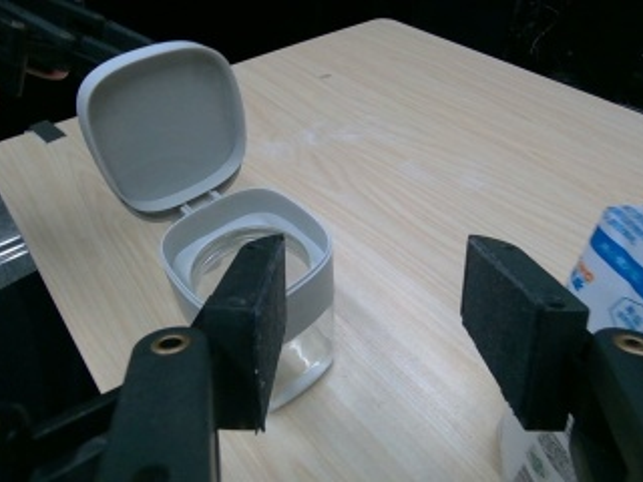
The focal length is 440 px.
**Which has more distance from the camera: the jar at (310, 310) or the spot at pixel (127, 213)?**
The spot at pixel (127, 213) is the farther one.

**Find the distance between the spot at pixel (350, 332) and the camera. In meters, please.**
0.293 meters from the camera.

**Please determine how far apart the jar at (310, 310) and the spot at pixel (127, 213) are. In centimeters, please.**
Best guess: 24.3 centimeters.

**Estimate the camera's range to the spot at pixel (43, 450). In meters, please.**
0.061 meters or so.

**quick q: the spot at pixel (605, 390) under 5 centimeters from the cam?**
No.

